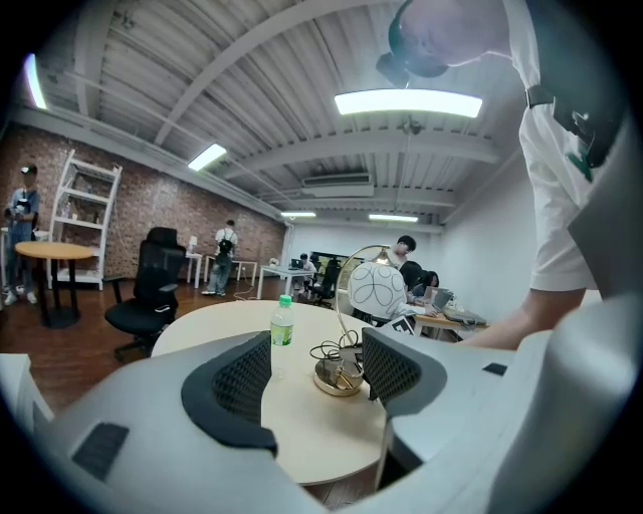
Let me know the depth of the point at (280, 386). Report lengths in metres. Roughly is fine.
Its depth is about 0.3 meters.
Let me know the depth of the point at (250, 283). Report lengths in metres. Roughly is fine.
Its depth is about 4.7 meters.
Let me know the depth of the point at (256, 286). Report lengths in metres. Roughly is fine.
Its depth is about 4.5 meters.
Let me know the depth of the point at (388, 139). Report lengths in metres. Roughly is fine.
Its depth is about 1.7 meters.
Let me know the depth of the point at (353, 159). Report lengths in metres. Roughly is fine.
Its depth is about 2.6 meters.
